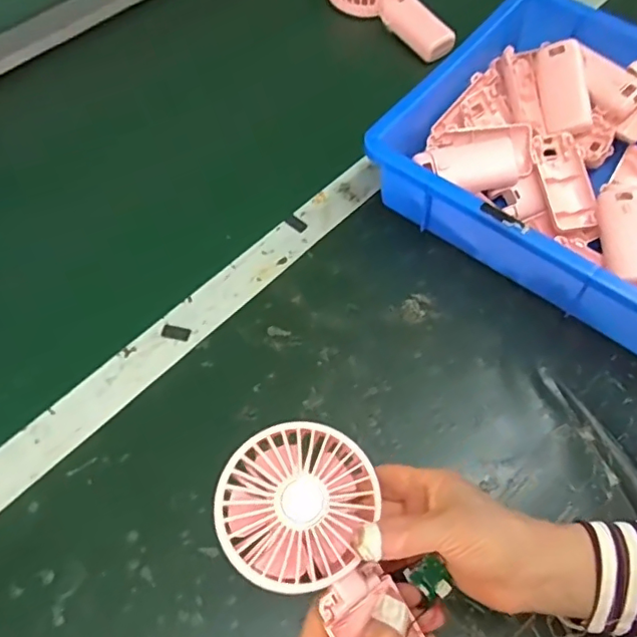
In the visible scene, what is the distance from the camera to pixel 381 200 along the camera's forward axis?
1.762 feet

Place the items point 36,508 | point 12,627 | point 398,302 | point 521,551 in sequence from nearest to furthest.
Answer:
1. point 521,551
2. point 12,627
3. point 36,508
4. point 398,302

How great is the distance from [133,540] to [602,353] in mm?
390

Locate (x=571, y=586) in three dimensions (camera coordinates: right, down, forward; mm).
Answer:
(140, 148, 288)

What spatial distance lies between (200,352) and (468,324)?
0.737 feet

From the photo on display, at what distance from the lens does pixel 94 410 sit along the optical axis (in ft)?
1.48

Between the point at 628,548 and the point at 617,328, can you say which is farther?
the point at 617,328

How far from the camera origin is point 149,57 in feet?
2.19

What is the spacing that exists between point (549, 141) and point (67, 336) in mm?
524

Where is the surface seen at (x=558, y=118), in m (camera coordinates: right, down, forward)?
(0.236, -0.196, 0.536)

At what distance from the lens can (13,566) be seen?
1.311 feet

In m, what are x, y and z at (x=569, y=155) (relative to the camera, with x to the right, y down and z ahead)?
(0.235, -0.151, 0.506)

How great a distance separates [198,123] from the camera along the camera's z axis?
25.39 inches

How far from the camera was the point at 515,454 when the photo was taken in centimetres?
41.2

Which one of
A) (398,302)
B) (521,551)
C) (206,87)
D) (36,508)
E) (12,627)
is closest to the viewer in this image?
(521,551)

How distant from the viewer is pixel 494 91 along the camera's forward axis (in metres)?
0.54

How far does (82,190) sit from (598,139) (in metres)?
0.54

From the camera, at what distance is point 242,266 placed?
1.670ft

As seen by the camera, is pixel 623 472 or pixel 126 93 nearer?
pixel 623 472

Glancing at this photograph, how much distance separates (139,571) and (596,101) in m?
0.57

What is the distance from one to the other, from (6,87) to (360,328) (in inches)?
18.75

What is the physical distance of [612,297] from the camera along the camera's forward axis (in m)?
0.40

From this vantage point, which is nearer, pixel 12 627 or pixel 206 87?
pixel 12 627
